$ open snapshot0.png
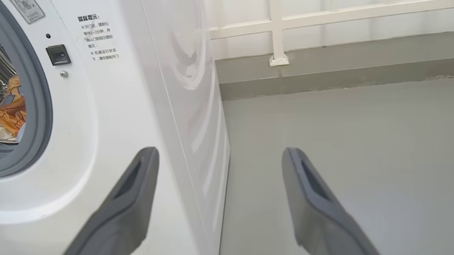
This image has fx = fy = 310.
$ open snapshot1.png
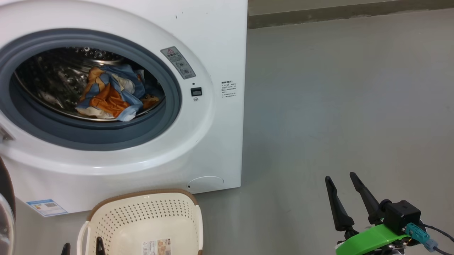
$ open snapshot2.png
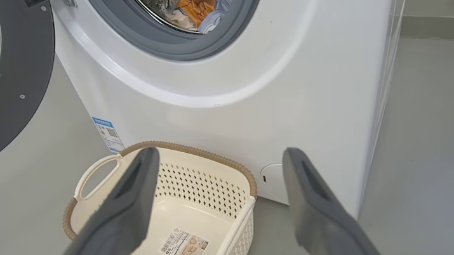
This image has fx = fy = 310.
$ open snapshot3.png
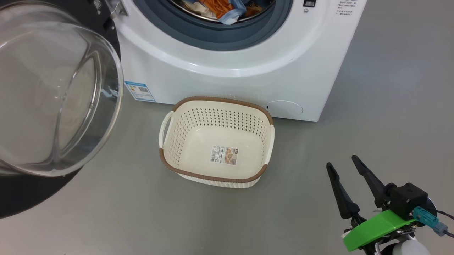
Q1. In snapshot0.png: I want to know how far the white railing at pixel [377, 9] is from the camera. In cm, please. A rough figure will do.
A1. 102

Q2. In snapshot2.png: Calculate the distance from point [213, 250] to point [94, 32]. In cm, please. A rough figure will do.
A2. 43

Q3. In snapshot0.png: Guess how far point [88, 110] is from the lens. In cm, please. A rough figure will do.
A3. 36

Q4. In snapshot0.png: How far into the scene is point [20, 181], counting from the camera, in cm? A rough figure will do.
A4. 44

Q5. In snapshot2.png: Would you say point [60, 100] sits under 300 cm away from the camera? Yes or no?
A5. Yes.

